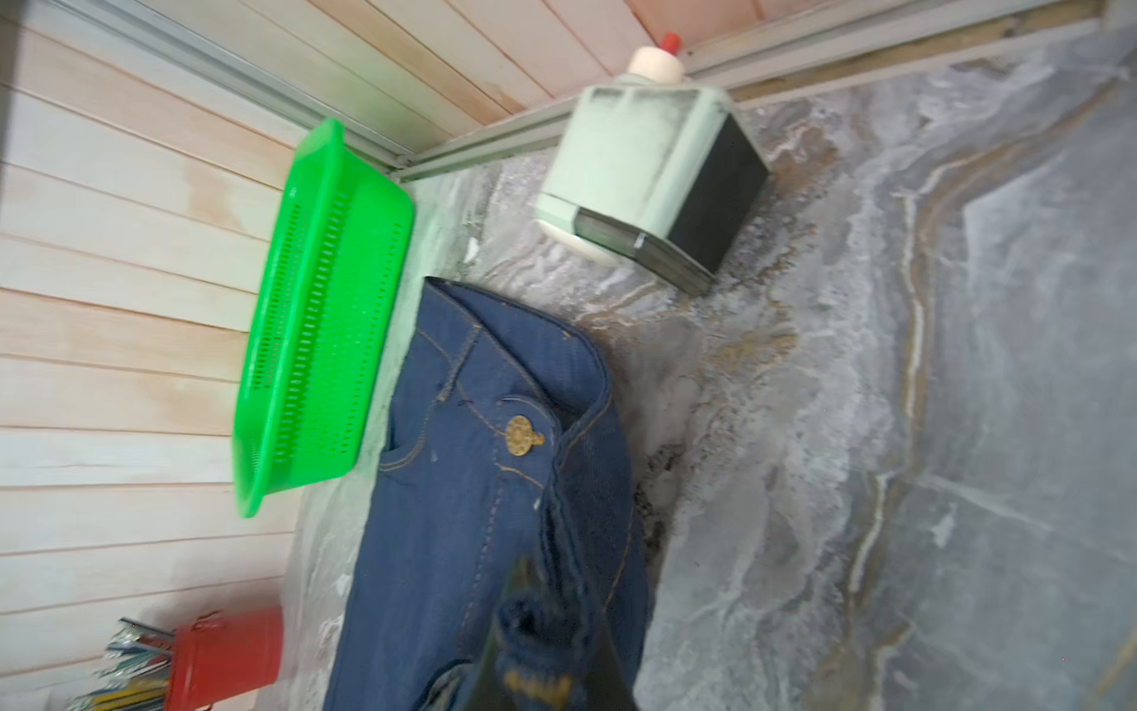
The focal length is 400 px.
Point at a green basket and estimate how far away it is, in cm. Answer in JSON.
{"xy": [329, 285], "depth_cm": 37.2}
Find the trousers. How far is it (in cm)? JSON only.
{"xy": [491, 371], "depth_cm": 27.4}
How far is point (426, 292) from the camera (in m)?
0.34
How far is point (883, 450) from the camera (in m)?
0.12
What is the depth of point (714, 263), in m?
0.16
